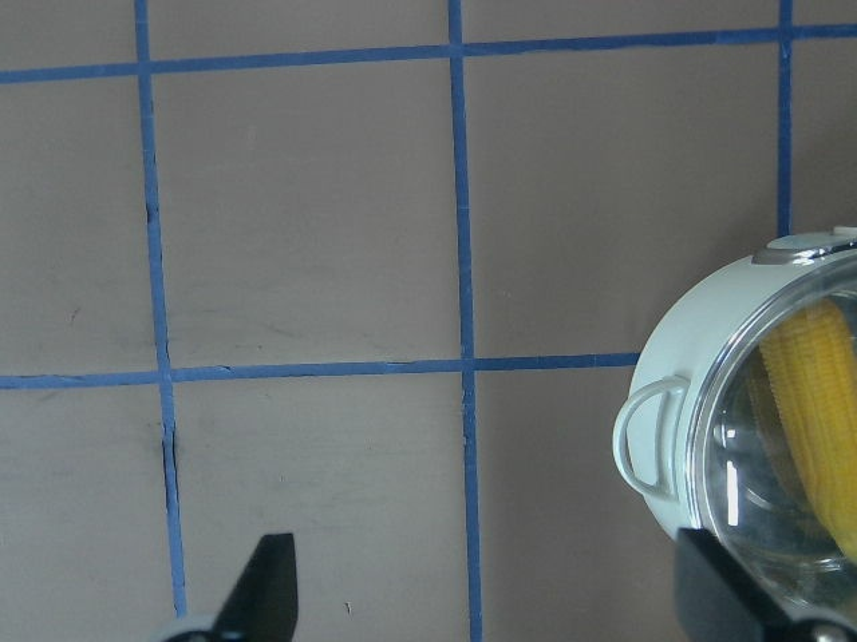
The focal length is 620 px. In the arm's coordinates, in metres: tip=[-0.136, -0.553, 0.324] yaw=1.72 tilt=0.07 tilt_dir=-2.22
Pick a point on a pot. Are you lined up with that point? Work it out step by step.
Pot: at (684, 347)
Spot straight below the gripper: (467, 372)
Offset right in the image ≈ 0.134 m
Offset up in the image ≈ 0.028 m
Image right, in the arm's axes = (cos(yaw), sin(yaw)) = (cos(1.72), sin(1.72)) = (-0.149, 0.989)
Image up, in the arm's axes = (-sin(yaw), cos(yaw)) = (-0.989, -0.149)
Move = offset right · image right + offset up · image up = 0.134 · (-0.149, 0.989) + 0.028 · (-0.989, -0.149) = (-0.048, 0.128) m
Goal = tip + move = (-0.136, -0.553) + (-0.048, 0.128) = (-0.184, -0.425) m
Length of the move = √((-0.048)² + 0.128²) = 0.137 m
Lined up (within 0.02 m)? 0.137 ≥ 0.02, so no
